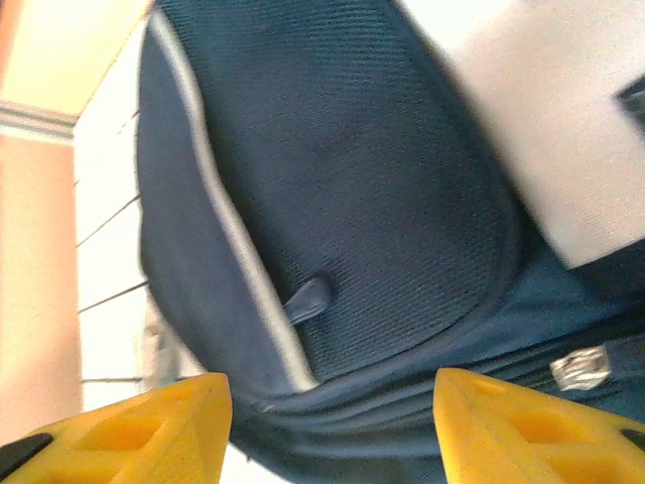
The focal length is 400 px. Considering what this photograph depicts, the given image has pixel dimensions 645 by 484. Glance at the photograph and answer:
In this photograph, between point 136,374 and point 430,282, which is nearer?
point 430,282

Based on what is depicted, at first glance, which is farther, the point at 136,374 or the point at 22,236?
the point at 22,236

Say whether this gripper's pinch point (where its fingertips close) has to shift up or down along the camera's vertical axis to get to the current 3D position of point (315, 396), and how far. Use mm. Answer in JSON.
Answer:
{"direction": "down", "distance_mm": 25}

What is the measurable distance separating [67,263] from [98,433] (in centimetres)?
68.0

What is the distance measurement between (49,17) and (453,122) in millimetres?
564

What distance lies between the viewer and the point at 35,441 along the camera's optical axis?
6.3 cm

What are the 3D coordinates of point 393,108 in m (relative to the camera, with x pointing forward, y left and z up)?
(0.134, -0.024, 0.047)

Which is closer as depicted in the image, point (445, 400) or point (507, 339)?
point (445, 400)

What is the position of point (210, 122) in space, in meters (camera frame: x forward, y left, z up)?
(0.203, 0.057, 0.063)

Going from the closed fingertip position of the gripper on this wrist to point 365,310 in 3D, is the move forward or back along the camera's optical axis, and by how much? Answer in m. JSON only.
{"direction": "forward", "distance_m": 0.048}

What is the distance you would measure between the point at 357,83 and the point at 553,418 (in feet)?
0.388

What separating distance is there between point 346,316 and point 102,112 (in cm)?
54.3

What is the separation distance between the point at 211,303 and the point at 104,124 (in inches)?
17.79

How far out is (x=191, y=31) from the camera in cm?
22.2

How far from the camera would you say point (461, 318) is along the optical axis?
0.407ft

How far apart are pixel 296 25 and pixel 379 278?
115 mm

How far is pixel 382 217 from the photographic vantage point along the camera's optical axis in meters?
0.137

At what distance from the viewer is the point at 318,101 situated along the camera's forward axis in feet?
0.506

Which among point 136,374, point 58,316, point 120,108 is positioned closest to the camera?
point 136,374

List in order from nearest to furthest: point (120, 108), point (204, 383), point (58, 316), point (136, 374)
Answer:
point (204, 383)
point (136, 374)
point (120, 108)
point (58, 316)

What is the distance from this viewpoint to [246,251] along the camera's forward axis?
0.582 feet

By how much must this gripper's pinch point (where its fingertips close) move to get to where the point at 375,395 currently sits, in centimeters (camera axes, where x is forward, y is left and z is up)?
(5.8, -1.8, -2.2)

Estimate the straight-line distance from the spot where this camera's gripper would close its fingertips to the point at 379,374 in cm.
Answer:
5.4

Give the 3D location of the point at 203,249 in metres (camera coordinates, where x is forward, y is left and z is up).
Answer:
(0.203, 0.061, -0.002)

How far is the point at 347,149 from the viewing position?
0.146 m

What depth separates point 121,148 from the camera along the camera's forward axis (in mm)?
484

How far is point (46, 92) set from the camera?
0.605 metres
